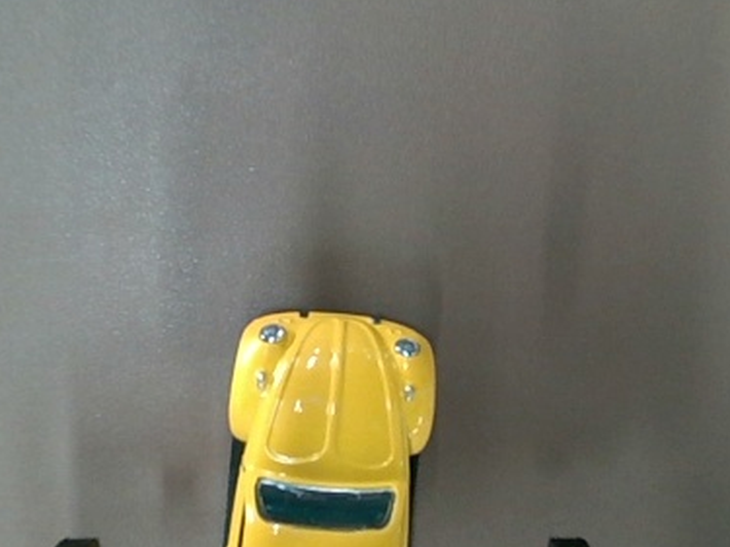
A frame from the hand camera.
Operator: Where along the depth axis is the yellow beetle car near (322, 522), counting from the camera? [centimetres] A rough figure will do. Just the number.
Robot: 16
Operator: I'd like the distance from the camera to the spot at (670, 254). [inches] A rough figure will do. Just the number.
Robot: 7
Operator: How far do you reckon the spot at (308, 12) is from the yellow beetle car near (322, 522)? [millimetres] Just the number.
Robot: 115
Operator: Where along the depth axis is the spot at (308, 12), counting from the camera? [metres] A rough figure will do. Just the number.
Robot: 0.18
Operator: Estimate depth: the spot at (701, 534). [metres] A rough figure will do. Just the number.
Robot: 0.19
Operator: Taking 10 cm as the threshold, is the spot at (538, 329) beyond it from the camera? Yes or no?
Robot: Yes
